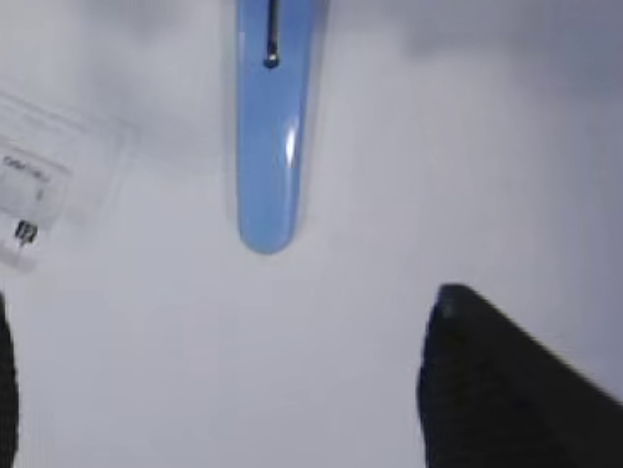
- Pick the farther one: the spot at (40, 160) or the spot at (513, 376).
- The spot at (40, 160)
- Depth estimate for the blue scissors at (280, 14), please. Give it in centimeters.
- Approx. 18.9 cm
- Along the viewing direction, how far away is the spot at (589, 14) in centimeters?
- Approx. 19.3 cm
